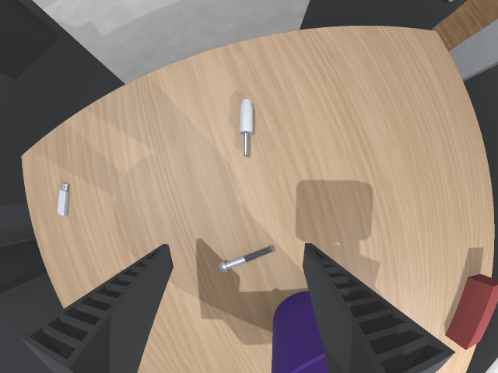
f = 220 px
Figure out whether the bolt seen at (243, 260) or the cup seen at (297, 337) is nearer the camera.
The cup, I think.
Camera-to-point at (355, 107) range? Measure in mm.
170 mm from the camera.
Tell me the distance from the camera to the plug seen at (246, 122). Measure in mm.
157 mm.
does the point at (224, 286) sit closer to the lens than the point at (268, 14) does
yes
Work out how far the plug seen at (246, 122) is from the bolt seen at (243, 260). Measure in mm.
I get 103 mm.
What's the distance to the point at (207, 159) from the camera position? Measure in mm.
Looks like 167 mm.
How far does the point at (443, 129) lie from the point of view of this shot? Measure in mm.
Around 173 mm.
Estimate the distance from the camera to the point at (90, 242). Measure in mm.
Depth: 163 mm.
